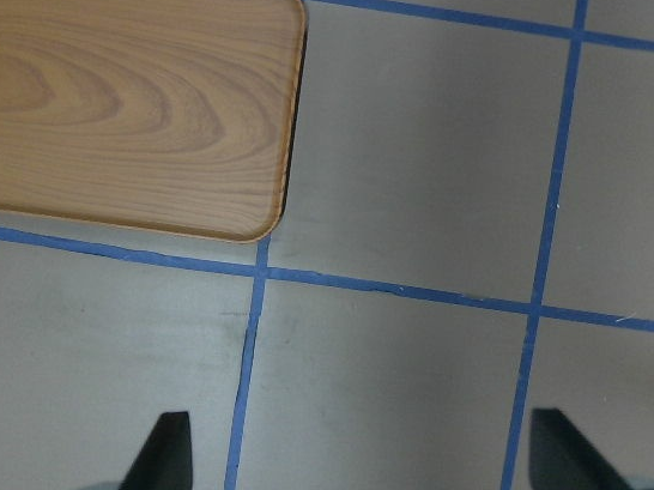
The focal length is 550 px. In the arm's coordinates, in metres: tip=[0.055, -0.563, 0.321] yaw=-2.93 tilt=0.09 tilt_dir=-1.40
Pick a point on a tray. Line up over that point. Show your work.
Tray: pixel (120, 92)
Going straight down, the gripper lands at: (326, 284)
Gap right in the image ≈ -0.175 m
Gap up in the image ≈ 0.166 m
Image right, in the arm's axes = (cos(yaw), sin(yaw)) = (cos(-2.93), sin(-2.93)) = (-0.978, -0.210)
Image up, in the arm's axes = (-sin(yaw), cos(yaw)) = (0.210, -0.978)
Move = gap right * image right + gap up * image up = -0.175 * (-0.978, -0.210) + 0.166 * (0.210, -0.978) = (0.206, -0.126) m
New position = tip + move = (0.055, -0.563) + (0.206, -0.126) = (0.261, -0.689) m
Length of the move = sqrt(0.206^2 + (-0.126)^2) = 0.241 m
Lined up before the move (within 0.02 m)? 0.241 >= 0.02, so no
